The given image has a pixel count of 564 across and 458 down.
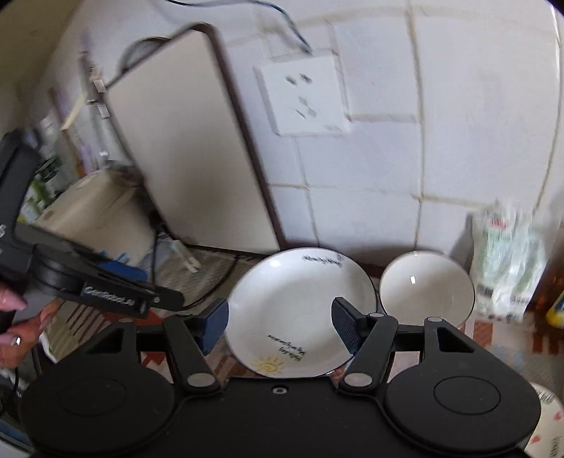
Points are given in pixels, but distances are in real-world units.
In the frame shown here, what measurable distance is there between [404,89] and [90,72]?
1.628 ft

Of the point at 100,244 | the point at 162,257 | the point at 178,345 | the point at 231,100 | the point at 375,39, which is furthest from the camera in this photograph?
the point at 162,257

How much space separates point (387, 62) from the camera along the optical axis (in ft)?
0.636

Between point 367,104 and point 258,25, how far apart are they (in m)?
0.140

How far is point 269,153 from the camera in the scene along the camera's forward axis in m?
0.331

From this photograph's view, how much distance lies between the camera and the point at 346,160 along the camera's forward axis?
0.950 ft

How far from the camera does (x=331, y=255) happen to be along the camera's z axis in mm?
372

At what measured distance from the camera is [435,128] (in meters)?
0.213

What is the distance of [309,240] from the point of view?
40.7 centimetres

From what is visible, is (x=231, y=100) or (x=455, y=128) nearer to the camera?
(x=455, y=128)

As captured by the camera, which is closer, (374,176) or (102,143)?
(374,176)

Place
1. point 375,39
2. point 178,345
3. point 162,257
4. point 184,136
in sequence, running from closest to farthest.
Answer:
point 178,345 → point 375,39 → point 184,136 → point 162,257

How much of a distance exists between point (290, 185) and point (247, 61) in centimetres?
17.0

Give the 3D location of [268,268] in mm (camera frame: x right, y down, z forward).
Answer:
(-19, 58, 386)

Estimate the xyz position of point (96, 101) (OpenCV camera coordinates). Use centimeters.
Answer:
(-33.4, -23.9, 35.5)

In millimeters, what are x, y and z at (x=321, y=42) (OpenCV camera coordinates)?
(38, -178, 206)

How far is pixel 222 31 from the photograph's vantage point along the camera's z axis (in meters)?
0.231

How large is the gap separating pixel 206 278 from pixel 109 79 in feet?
1.301

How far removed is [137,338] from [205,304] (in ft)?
1.103

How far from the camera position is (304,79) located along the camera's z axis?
0.239 meters

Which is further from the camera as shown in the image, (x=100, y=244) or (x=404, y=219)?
(x=100, y=244)

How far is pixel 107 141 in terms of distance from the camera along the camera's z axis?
0.429 m

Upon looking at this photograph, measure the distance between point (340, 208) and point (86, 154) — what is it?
63.8cm
